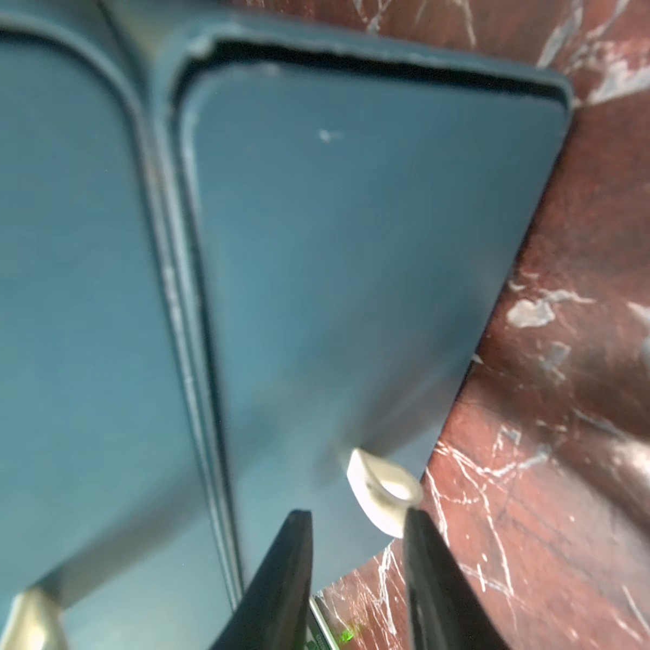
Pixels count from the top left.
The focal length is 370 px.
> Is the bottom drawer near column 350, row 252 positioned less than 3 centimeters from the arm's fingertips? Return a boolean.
false
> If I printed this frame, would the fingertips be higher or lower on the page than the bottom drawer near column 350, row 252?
lower
